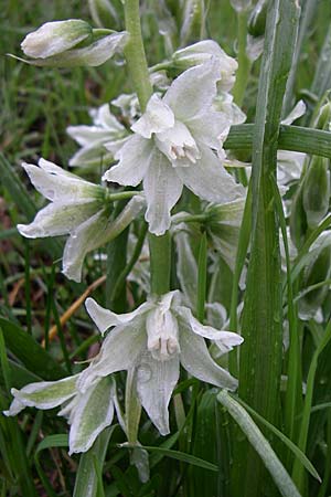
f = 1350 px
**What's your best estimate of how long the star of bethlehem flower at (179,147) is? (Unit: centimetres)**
4.8

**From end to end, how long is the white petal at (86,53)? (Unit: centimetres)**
2.7

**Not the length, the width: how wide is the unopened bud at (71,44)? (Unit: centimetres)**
1.2

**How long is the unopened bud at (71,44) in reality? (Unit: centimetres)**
2.8

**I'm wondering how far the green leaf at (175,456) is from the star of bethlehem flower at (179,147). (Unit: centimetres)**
8.2

